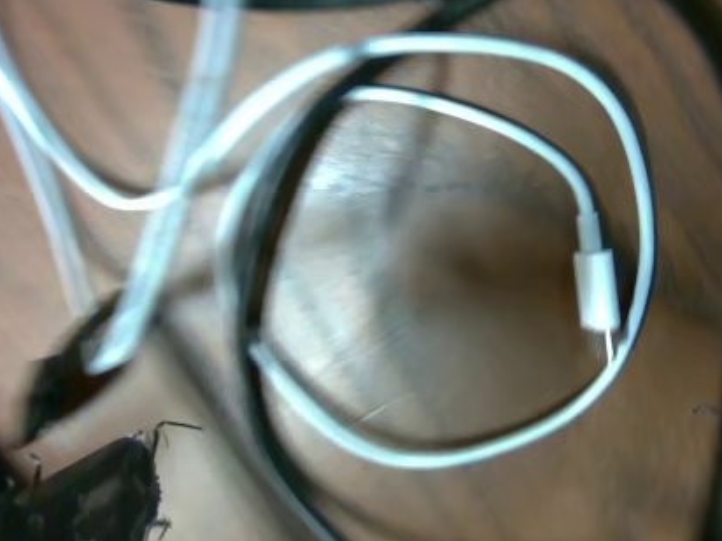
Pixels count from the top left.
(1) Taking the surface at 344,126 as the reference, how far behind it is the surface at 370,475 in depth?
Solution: 21 mm
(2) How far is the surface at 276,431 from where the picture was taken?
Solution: 156 mm
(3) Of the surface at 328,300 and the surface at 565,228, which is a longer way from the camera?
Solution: The surface at 328,300
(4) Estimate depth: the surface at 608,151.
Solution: 113 mm
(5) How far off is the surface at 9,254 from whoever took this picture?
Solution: 168 mm
